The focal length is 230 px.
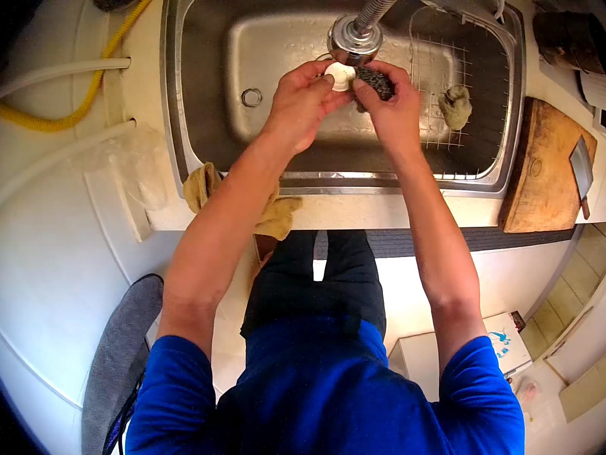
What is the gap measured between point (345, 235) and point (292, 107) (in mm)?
457

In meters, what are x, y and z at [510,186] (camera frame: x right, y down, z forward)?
(0.435, -0.086, 0.337)

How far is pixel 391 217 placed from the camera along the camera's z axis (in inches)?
16.21

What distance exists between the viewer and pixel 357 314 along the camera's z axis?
0.469 metres

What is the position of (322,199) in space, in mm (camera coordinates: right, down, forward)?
(33, -48, 398)

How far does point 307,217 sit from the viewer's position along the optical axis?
0.418 metres

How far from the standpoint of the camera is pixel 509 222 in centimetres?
36.0

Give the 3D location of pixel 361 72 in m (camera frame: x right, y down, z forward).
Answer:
(0.074, -0.208, 0.253)

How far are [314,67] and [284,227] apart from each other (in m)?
0.271

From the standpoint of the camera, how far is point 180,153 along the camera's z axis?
0.359m

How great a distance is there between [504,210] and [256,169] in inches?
19.86

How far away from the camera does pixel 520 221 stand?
358 mm

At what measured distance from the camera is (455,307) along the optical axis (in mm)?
266

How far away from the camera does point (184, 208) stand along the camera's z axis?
0.425m

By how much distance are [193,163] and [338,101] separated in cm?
27.2

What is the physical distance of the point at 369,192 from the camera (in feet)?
1.258
